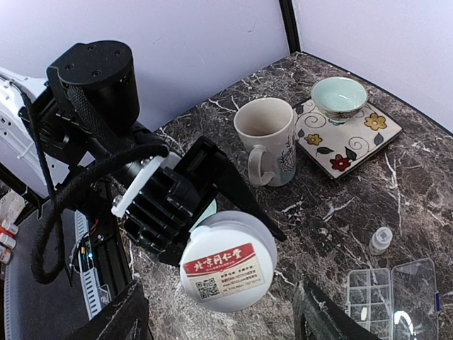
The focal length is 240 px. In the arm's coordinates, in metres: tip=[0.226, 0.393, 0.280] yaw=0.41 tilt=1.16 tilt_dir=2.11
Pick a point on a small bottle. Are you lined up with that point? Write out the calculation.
Small bottle: at (381, 240)
Spot straight below the gripper: (220, 293)
Gap right in the image: about 0.160 m
Gap up in the image: about 0.081 m
Image right, in the arm's axes = (cos(yaw), sin(yaw)) = (cos(0.41), sin(0.41)) = (0.917, 0.399)
Image up, in the arm's axes = (-sin(yaw), cos(yaw)) = (-0.399, 0.917)
Move = gap right * image right + gap up * image up = 0.160 * (0.917, 0.399) + 0.081 * (-0.399, 0.917) = (0.114, 0.138) m
New position = tip + move = (0.226, 0.393) + (0.114, 0.138) = (0.340, 0.531) m
Distance to move = sqrt(0.114^2 + 0.138^2) = 0.179 m
Lined up (within 0.02 m)? 0.179 >= 0.02, so no
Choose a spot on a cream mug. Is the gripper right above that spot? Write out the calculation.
Cream mug: at (265, 122)
Spot straight below the gripper: (220, 293)
Gap right in the image: about 0.027 m
Gap up in the image: about 0.296 m
Image right, in the arm's axes = (cos(yaw), sin(yaw)) = (cos(0.41), sin(0.41)) = (0.917, 0.399)
Image up, in the arm's axes = (-sin(yaw), cos(yaw)) = (-0.399, 0.917)
Move = gap right * image right + gap up * image up = 0.027 * (0.917, 0.399) + 0.296 * (-0.399, 0.917) = (-0.093, 0.282) m
New position = tip + move = (0.226, 0.393) + (-0.093, 0.282) = (0.133, 0.675) m
Distance to move = sqrt((-0.093)^2 + 0.282^2) = 0.297 m
Lined up (within 0.02 m)? 0.297 >= 0.02, so no
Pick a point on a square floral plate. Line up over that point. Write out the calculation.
Square floral plate: at (340, 146)
Spot straight below the gripper: (220, 293)
Gap right in the image: about 0.164 m
Gap up in the image: about 0.291 m
Image right, in the arm's axes = (cos(yaw), sin(yaw)) = (cos(0.41), sin(0.41)) = (0.917, 0.399)
Image up, in the arm's axes = (-sin(yaw), cos(yaw)) = (-0.399, 0.917)
Move = gap right * image right + gap up * image up = 0.164 * (0.917, 0.399) + 0.291 * (-0.399, 0.917) = (0.034, 0.332) m
New position = tip + move = (0.226, 0.393) + (0.034, 0.332) = (0.260, 0.725) m
Distance to move = sqrt(0.034^2 + 0.332^2) = 0.334 m
Lined up before moving (within 0.02 m)? 0.334 >= 0.02, so no
